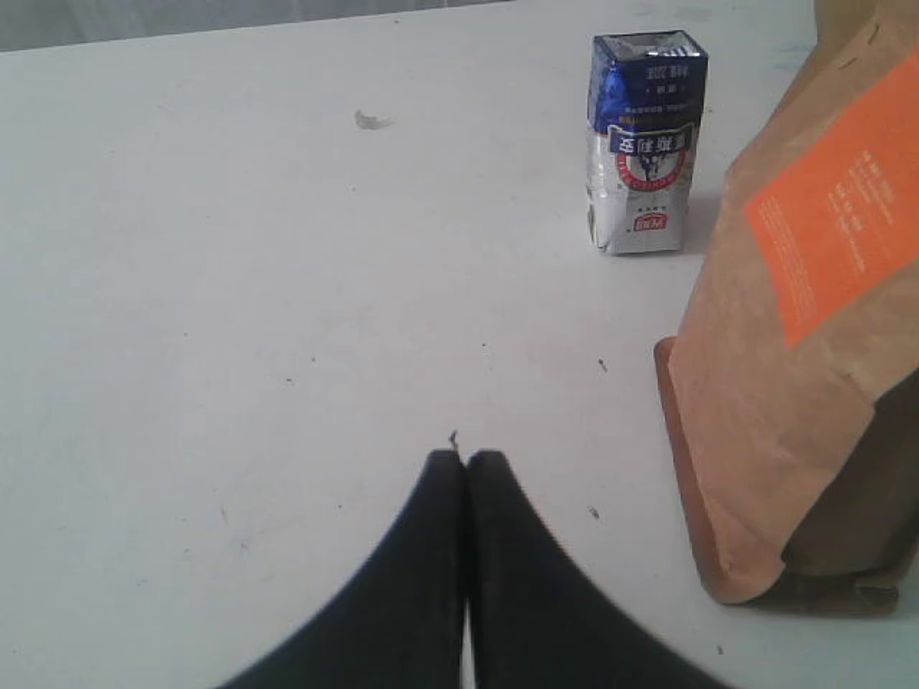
From end to end, how long is the small blue-white carton?
10.5 centimeters.
Tell me how far into the scene the small blue-white carton sits, measured from the camera.
33.1 centimeters.
Along the viewing direction, how far away is the orange label?
18.7 centimeters.
What gripper opening do I need for the small blue-white carton?
5.0 centimeters.
